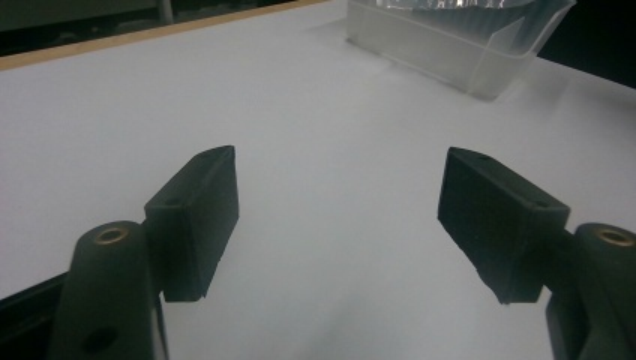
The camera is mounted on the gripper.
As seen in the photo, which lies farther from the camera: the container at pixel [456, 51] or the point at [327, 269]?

The container at pixel [456, 51], by depth.

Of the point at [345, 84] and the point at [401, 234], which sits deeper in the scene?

I think the point at [345, 84].

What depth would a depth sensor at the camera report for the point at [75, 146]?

It's about 0.223 m away.

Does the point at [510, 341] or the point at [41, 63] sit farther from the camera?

It's the point at [41, 63].

